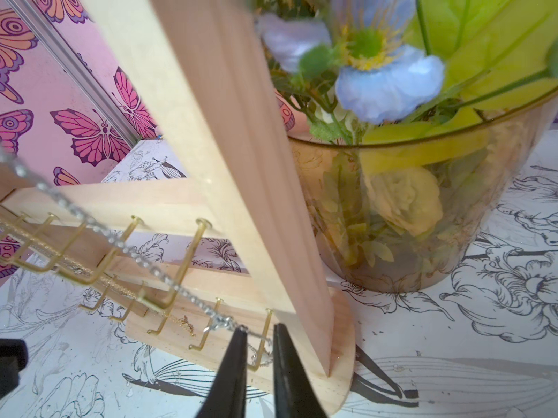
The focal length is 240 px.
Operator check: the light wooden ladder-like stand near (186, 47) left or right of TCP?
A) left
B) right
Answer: A)
